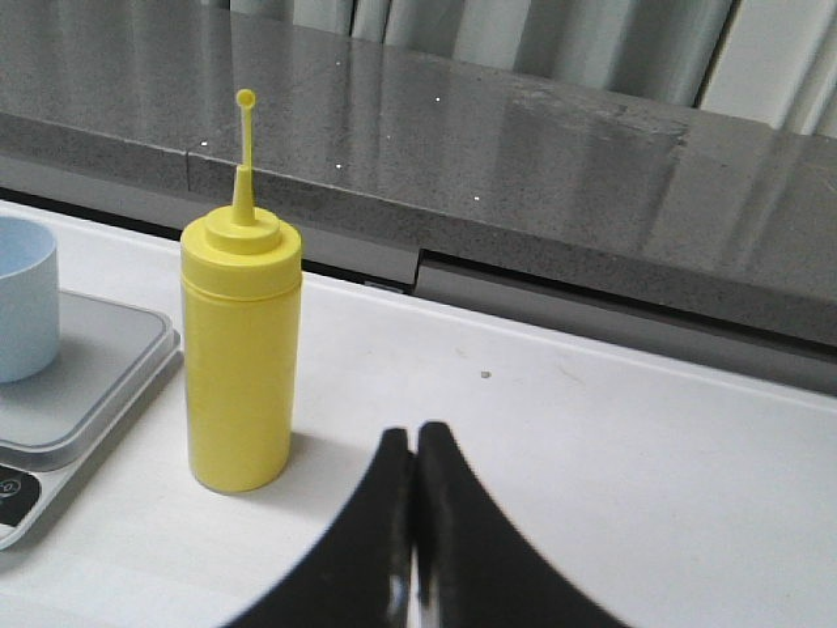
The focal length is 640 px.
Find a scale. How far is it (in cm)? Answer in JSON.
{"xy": [59, 412], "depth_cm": 38.0}
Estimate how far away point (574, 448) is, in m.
0.478
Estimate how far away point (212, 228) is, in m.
0.320
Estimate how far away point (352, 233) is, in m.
0.605
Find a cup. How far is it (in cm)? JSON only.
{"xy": [30, 332], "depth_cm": 37.8}
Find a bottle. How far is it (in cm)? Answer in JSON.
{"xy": [239, 251], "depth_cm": 32.0}
